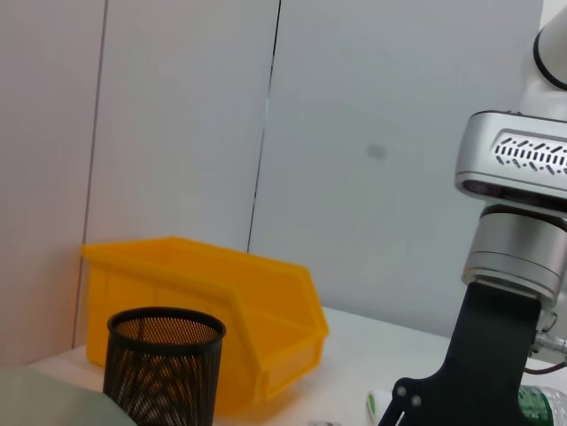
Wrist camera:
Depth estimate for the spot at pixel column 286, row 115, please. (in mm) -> 906 mm.
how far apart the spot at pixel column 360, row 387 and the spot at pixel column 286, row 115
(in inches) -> 19.1 in.
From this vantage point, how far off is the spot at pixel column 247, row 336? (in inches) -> 17.2 in.
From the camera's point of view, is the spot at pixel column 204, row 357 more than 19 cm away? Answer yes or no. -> Yes.
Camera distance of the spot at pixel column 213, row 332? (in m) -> 0.405 m.
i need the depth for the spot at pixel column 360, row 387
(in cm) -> 58.0 cm.
